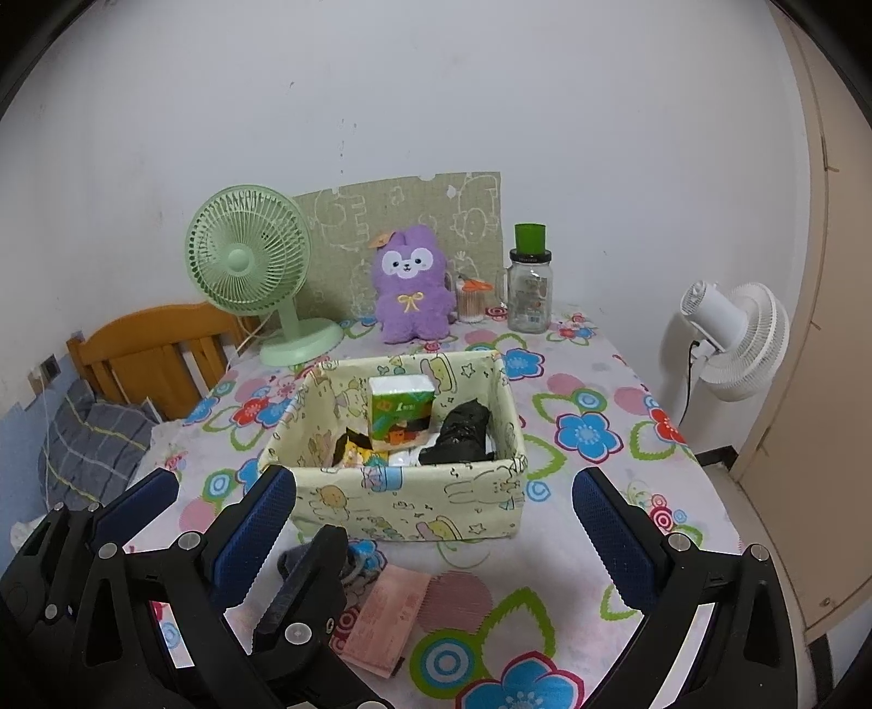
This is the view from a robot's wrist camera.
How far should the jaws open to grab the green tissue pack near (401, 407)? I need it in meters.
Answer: 0.052 meters
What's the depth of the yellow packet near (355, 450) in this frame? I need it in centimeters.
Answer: 28.8 centimeters
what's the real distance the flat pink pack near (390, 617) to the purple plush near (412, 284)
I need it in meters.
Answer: 0.488 meters
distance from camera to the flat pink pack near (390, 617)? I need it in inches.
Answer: 7.8 inches
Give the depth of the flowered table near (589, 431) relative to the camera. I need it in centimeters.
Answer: 35.3 centimeters
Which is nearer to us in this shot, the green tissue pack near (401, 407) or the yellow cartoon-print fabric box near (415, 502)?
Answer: the yellow cartoon-print fabric box
